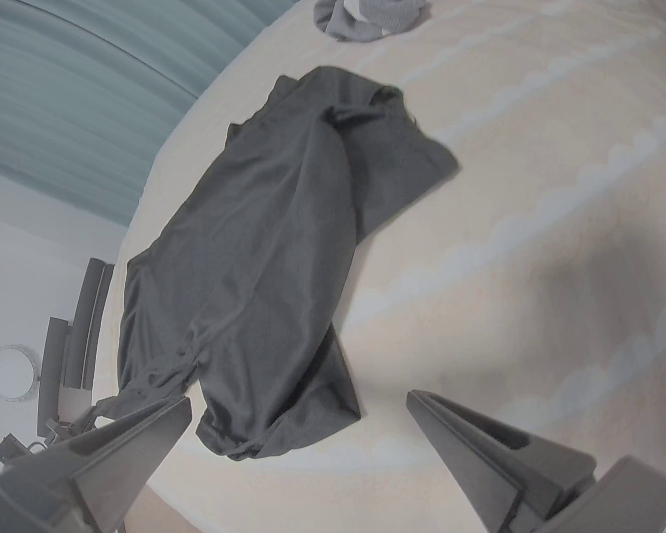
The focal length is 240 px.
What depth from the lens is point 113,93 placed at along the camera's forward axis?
872 millimetres

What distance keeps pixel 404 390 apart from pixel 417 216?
8.9 centimetres

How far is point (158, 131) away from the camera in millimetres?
1224

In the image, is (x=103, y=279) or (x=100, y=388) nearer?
(x=100, y=388)

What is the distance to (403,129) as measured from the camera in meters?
0.150

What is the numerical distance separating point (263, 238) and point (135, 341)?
329mm

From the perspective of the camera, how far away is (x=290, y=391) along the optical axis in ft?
0.423

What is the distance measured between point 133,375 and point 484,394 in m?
0.449

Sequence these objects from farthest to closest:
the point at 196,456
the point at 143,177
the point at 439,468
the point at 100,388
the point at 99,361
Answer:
the point at 143,177 → the point at 99,361 → the point at 100,388 → the point at 196,456 → the point at 439,468

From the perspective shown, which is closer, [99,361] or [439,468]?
[439,468]

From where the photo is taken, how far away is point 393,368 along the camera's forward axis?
0.109 m

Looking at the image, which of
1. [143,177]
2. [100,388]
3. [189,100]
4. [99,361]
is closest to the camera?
[100,388]

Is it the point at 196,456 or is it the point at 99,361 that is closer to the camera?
the point at 196,456

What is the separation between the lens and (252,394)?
0.141 metres

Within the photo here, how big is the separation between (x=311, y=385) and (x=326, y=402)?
14mm

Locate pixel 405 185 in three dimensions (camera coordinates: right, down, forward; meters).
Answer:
(0.044, -0.047, 0.137)

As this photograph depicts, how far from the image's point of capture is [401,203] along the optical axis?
0.135 metres

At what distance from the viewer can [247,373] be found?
150mm

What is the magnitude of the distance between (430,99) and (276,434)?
0.817ft

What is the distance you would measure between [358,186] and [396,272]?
6.5 centimetres

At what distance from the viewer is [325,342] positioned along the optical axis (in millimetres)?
133

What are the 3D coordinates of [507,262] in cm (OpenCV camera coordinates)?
(8.0, -0.3, 9.8)

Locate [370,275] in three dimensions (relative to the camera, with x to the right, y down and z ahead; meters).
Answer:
(0.021, 0.005, 0.133)
